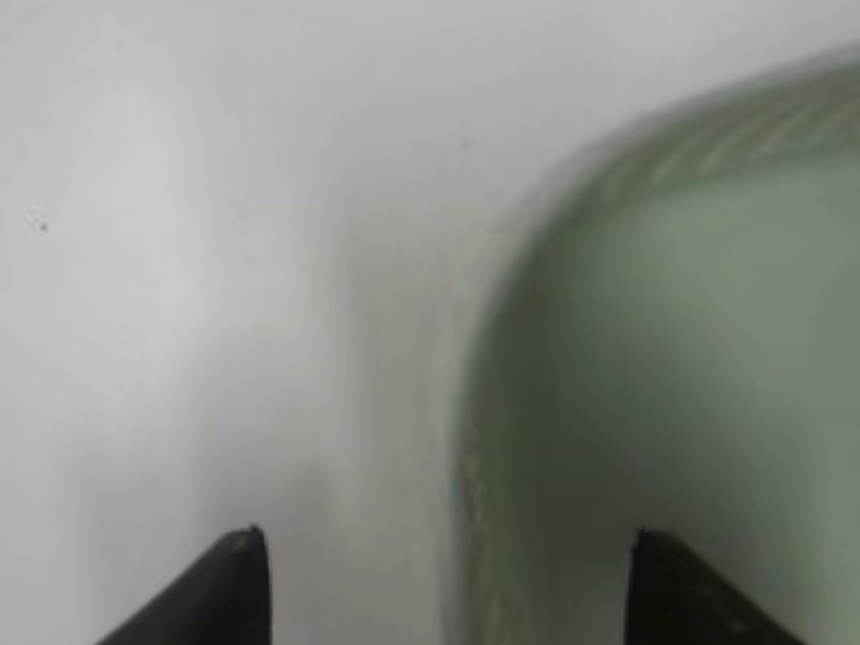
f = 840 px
How far does the blurred basket at pixel <738, 361> lie from the point of view of this shot, in cm?

15.9 centimetres.

I want to point straight at the blurred basket at pixel <738, 361>. In my camera view, up or down?

Up.

Could you work out how far sideways the hand has to go to line up with the blurred basket at pixel <738, 361>, in cm?

5.5 centimetres to the right.

